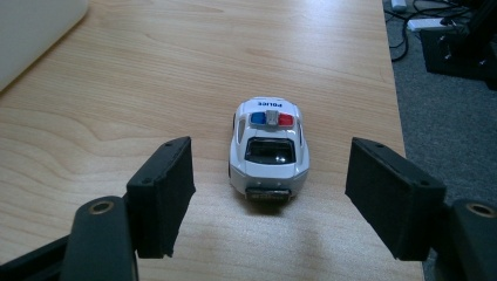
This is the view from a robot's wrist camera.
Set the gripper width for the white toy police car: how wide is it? approx. 1.5 inches
